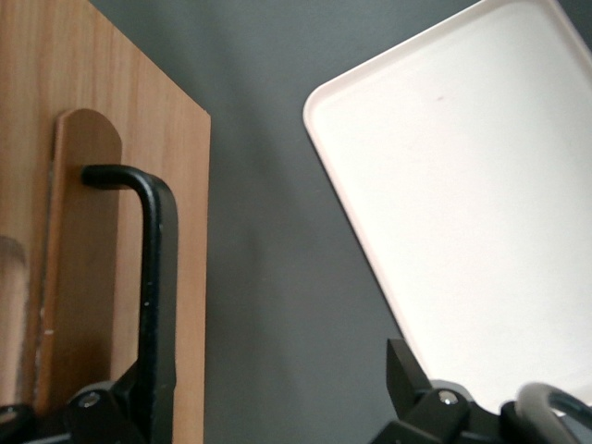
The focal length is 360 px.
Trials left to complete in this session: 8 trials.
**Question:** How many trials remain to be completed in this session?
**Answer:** 8 trials

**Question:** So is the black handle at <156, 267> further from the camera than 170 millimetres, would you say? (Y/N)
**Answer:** N

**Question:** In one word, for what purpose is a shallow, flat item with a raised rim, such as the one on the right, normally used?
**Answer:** Carrying

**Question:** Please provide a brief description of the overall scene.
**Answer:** A light brown wooden panel with a curved black handle is on the left, and a white tray with rounded corners is on the right. A plain grey surface is visible between them. Black mechanical parts with screws appear along the bottom edge.

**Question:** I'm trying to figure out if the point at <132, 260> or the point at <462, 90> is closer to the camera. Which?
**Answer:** The point at <132, 260>

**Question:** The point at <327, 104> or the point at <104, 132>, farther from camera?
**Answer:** The point at <327, 104>

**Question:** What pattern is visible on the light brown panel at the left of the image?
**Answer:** Straight wood grain

